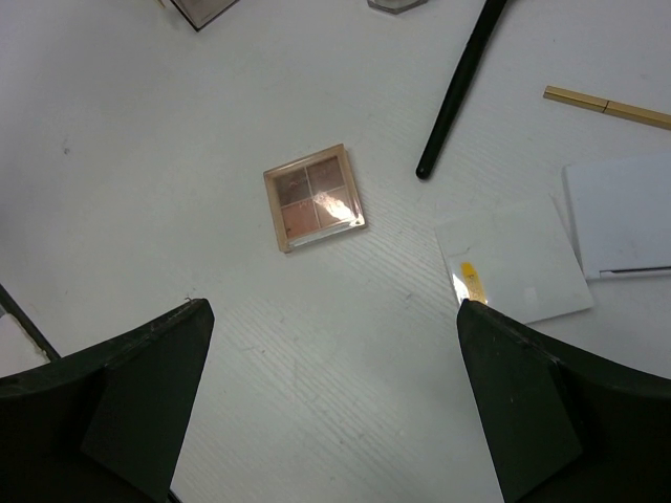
distance from camera to the palette at (316,197) = 312 mm.
the black brush at (461,90) / the palette at (316,197) distance = 130 mm.
range the gold pencil at (607,105) to pixel (175,227) = 333 mm.
measured depth of pixel (143,294) = 342 mm.
